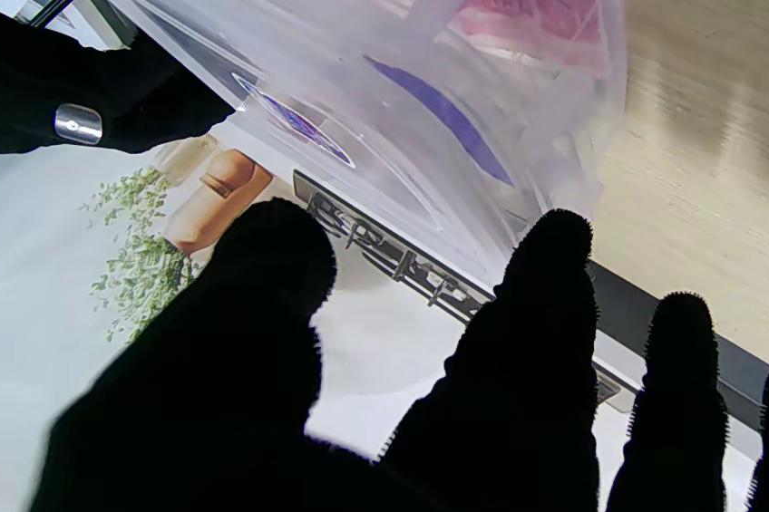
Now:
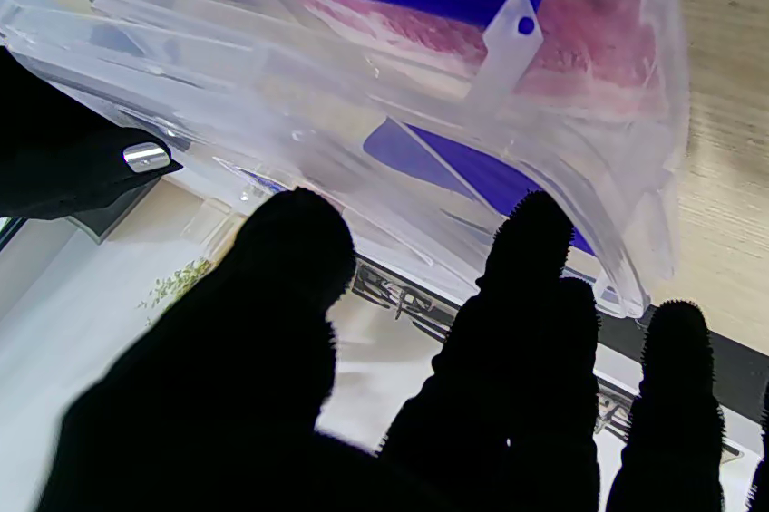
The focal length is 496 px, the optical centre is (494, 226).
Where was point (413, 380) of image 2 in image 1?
[363, 309]
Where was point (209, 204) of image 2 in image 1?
hidden
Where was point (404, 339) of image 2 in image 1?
[355, 269]
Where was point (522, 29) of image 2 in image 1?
out of view
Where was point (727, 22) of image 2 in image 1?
out of view
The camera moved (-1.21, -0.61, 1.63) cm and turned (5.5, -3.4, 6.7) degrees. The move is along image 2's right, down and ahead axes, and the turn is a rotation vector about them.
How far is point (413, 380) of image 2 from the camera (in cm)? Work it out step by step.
Same point in image 1: (363, 309)
Lens distortion: small
Corrected for the turn = (363, 309) rotated by (-5.5, 3.4, -6.7) degrees = (405, 371)
Disparity in y = 371 − 380 = -9 px, too small to triangulate
Depth ≈ 56.9 cm
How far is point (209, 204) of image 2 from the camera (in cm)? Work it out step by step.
Same point in image 1: hidden, so can't triangulate
Depth ≈ 85.3 cm
